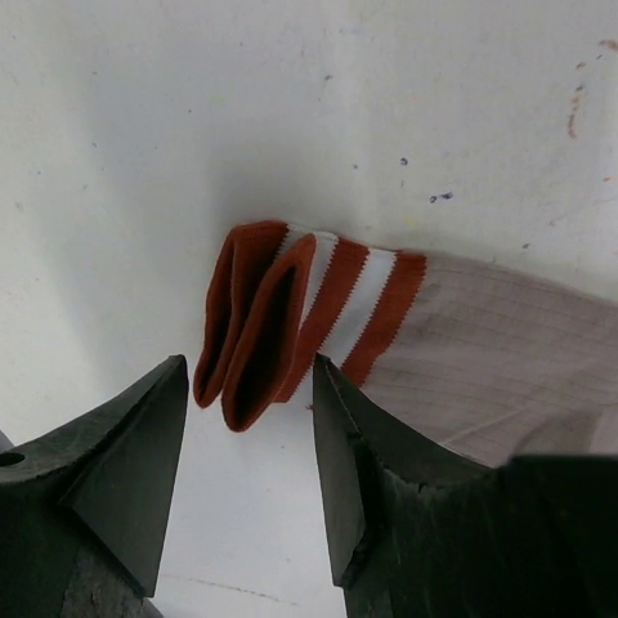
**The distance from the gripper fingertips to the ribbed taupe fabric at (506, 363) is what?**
97 millimeters

